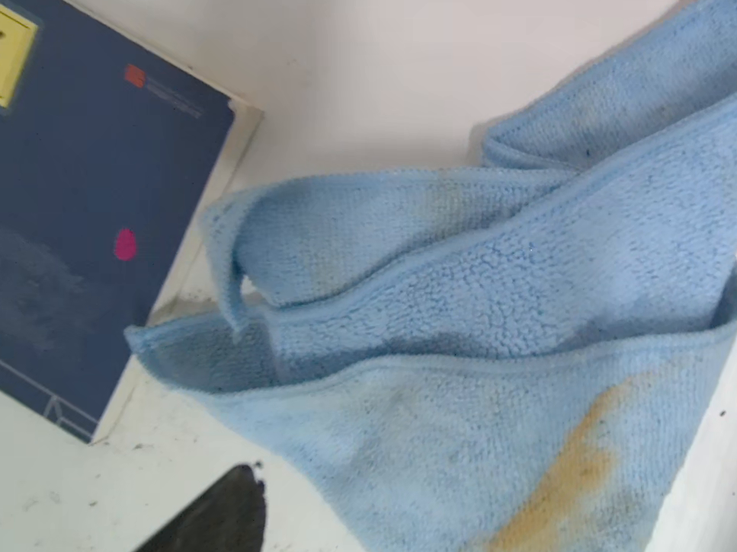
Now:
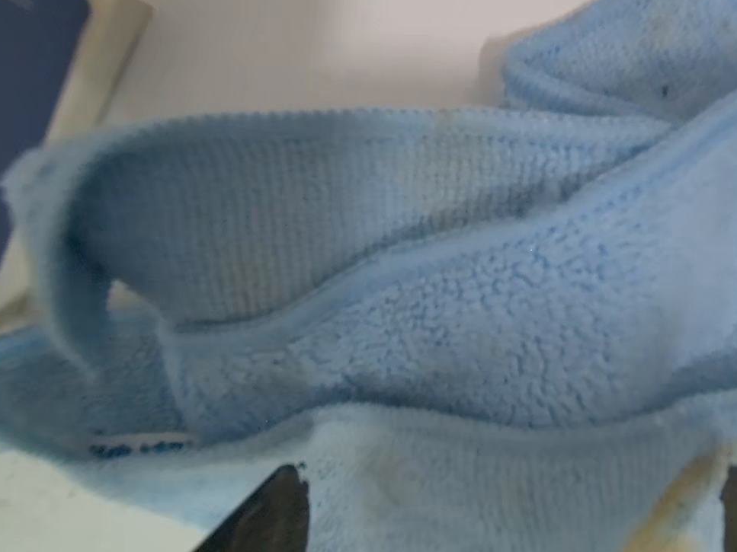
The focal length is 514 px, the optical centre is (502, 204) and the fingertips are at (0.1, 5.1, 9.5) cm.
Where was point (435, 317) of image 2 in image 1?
[438, 292]
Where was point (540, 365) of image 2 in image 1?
[501, 319]
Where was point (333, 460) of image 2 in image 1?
[375, 396]
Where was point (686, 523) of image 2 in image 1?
[607, 436]
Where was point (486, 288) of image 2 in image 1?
[466, 270]
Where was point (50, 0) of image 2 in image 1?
[211, 112]
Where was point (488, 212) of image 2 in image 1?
[469, 227]
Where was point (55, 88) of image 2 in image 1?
[210, 165]
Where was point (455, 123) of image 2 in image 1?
[448, 176]
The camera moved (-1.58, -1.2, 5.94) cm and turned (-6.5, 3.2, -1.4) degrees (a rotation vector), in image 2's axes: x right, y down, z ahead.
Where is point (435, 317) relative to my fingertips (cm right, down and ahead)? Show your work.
Same point in image 1: (438, 292)
Lens distortion: small
With the camera's turn undone = (438, 292) rotated by (6.5, -3.2, 1.4) degrees = (408, 231)
Shift in y = 231 - 317 = -86 px
Pixels from centre = 231 - 204 = 27 px
Depth = (focal length × move down - pixels from centre × move ahead) / shift = (514 × (-1.2) - 27 × 5.94) / (-86) = (-616.8 - 160.38) / (-86) = -777.18 / (-86) = 9.0 cm
Right of the camera = (x - centre x) × depth / focal length = (435 - 502) × 9.0 / 514 = -1.2 cm
Down from the camera = (y - centre y) × depth / focal length = (317 - 204) × 9.0 / 514 = 2.0 cm
From the fingertips = (right, down, depth) - fingertips = (-1.2, 2.0, 9.0) - (0.1, 5.1, 9.5) = (-1.3, -3.1, -0.5) cm
Would closing now pinch that exact spot? no
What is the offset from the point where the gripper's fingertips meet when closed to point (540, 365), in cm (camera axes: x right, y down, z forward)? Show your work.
Same point in image 1: (501, 319)
Lens distortion: small
With the camera's turn undone = (501, 319) rotated by (6.5, -3.2, 1.4) degrees = (470, 259)
Shift in y = 259 - 365 = -106 px
Pixels from centre = 259 - 204 = 55 px
Depth = (focal length × move down - pixels from centre × move ahead) / shift = (514 × (-1.2) - 55 × 5.94) / (-106) = (-616.8 - 326.7) / (-106) = -943.5 / (-106) = 8.9 cm
Right of the camera ≈ 0.7 cm
Down from the camera ≈ 2.6 cm
From the fingertips = (right, down, depth) - fingertips = (0.7, 2.6, 8.9) - (0.1, 5.1, 9.5) = (0.6, -2.5, -0.6) cm
Would closing now pinch that exact spot? no
